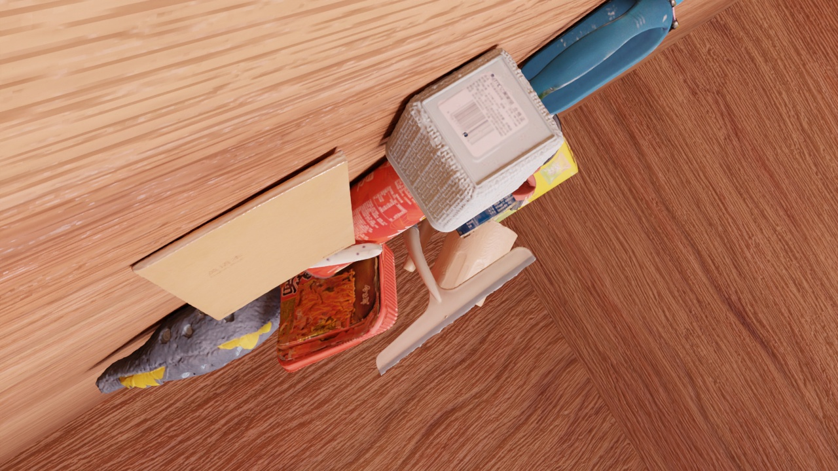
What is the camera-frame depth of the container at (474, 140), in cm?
43.1
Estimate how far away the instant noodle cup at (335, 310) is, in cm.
73.4
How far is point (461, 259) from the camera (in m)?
0.737
